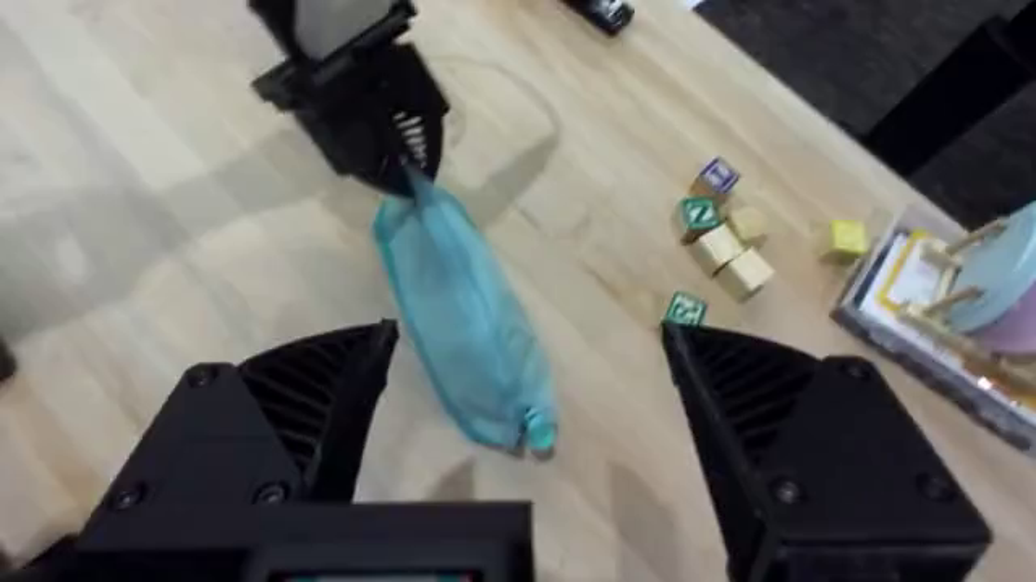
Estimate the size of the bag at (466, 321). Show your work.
True size ≈ 20.5 cm
Endpoints: (410, 199), (522, 443)
Apparent size = √((522 − 410)² + (443 − 199)²) = 268 px
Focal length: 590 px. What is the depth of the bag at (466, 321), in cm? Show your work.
Distance = focal length × true size ÷ apparent size = 590 × 20.5 ÷ 268 = 45.1 cm
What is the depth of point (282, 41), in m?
0.35
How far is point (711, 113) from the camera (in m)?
0.60
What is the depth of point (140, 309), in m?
0.47
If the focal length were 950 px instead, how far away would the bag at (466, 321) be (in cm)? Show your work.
Distance = focal length × true size ÷ apparent size = 950 × 20.5 ÷ 268 = 72.7 cm
